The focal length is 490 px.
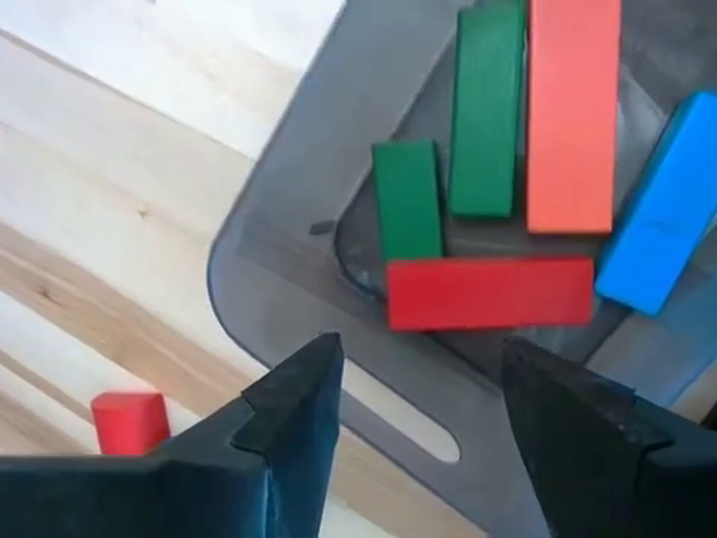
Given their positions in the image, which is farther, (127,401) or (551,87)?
(127,401)

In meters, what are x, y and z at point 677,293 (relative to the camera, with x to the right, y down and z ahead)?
(0.124, 0.010, 0.182)

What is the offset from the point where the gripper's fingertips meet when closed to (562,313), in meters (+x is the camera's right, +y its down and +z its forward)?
(0.060, -0.003, 0.066)

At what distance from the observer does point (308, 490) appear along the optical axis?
0.08 m

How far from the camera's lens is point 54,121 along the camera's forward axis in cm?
25.0

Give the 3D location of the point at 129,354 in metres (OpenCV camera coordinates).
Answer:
(-0.122, 0.046, 0.262)

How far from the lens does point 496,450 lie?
21.4 centimetres

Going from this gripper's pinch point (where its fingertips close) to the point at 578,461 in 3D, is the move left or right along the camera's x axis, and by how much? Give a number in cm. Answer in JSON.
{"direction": "right", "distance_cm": 1.9}

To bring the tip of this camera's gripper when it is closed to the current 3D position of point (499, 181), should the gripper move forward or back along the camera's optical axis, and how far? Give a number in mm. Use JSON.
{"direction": "forward", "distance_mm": 68}

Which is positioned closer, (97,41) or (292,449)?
(292,449)

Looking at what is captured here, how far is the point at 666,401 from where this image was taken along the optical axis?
18.9 centimetres

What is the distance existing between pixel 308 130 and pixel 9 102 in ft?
0.55

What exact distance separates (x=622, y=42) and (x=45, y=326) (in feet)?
1.02

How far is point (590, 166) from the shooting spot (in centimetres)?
16.7

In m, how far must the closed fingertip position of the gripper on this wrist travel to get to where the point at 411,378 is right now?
0.12

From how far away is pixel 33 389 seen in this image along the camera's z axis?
28.5cm

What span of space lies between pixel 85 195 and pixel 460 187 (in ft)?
0.63

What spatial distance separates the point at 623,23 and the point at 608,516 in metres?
0.18

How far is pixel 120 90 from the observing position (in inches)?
9.32

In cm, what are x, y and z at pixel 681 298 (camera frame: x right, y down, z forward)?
(12.6, 1.1, 18.2)

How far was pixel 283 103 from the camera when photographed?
21.5cm

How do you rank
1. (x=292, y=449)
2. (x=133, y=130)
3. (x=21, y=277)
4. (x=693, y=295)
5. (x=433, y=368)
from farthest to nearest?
(x=21, y=277) → (x=133, y=130) → (x=433, y=368) → (x=693, y=295) → (x=292, y=449)

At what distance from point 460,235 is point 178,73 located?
0.15 meters

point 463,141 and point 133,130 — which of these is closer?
point 463,141

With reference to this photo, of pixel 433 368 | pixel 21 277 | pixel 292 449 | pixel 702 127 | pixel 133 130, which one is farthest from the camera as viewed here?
pixel 21 277

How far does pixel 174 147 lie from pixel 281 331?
10.1cm

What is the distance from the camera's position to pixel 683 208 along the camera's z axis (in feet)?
0.53
